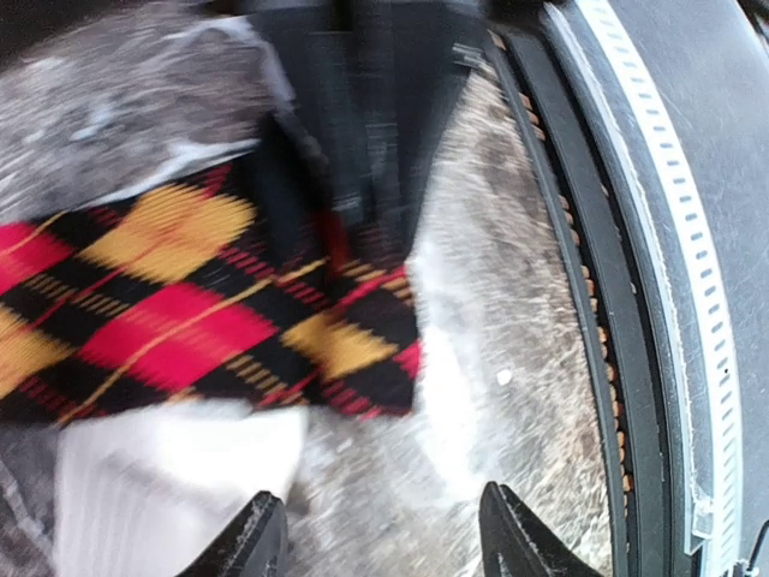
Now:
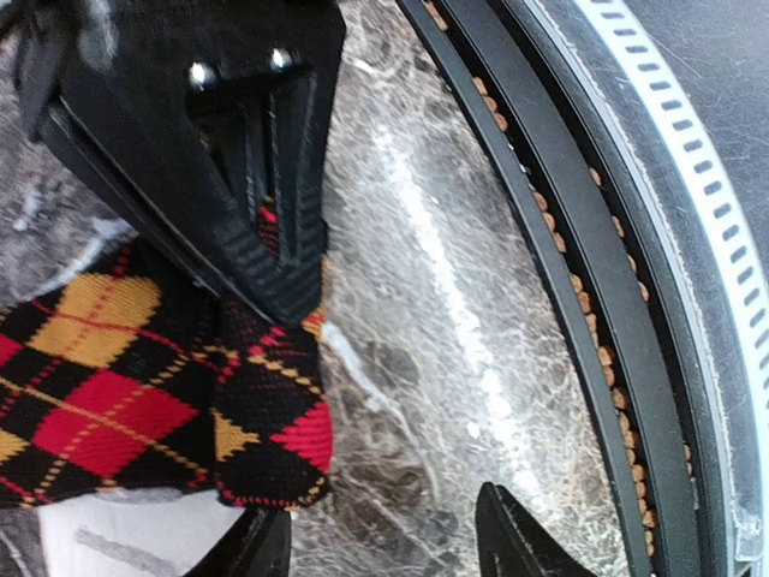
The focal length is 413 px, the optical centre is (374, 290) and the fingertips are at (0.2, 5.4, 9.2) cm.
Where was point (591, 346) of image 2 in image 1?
[594, 323]
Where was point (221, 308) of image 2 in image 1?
[338, 229]
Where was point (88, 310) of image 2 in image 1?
[166, 223]
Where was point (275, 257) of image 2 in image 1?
[398, 198]
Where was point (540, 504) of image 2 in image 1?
[548, 452]
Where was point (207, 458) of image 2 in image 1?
[295, 375]
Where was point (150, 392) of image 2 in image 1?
[231, 308]
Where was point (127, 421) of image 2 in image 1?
[204, 334]
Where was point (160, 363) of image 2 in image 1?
[245, 281]
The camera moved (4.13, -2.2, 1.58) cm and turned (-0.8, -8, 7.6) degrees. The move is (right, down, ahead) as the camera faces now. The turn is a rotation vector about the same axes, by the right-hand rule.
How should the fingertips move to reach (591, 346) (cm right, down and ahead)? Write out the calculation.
Match in image 1: (594, 323)
Lens distortion: too large to triangulate
Depth ≈ 13.1 cm
Right of the camera ≈ 7.7 cm
Down from the camera ≈ 2.0 cm
From the fingertips = (right, down, depth) − fingertips = (7.7, 2.0, 13.1) − (0.2, 5.4, 9.2) = (7.5, -3.4, 3.9) cm
Is that point where the fingertips would close? no
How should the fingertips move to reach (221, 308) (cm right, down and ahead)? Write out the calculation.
Match in image 1: (338, 229)
Lens distortion: small
Without the rotation = (338, 229) rotated by (0.8, 8, -7.6) degrees = (387, 225)
Parallax in x = 387 − 221 = 166 px
Pixels from centre = 387 − 374 = 13 px
Depth = (focal length × move right − pixels from centre × move ahead) ÷ parallax = (413 × 4.13 − 13 × 1.58) ÷ 166 = (1705.69 − 20.54) ÷ 166 = 1685.15 ÷ 166 = 10.2 cm
Right of the camera ≈ -4.0 cm
Down from the camera ≈ 0.5 cm
From the fingertips = (right, down, depth) − fingertips = (-4.0, 0.5, 10.2) − (0.2, 5.4, 9.2) = (-4.2, -4.9, 1.0) cm
Is that point where the fingertips would close? no
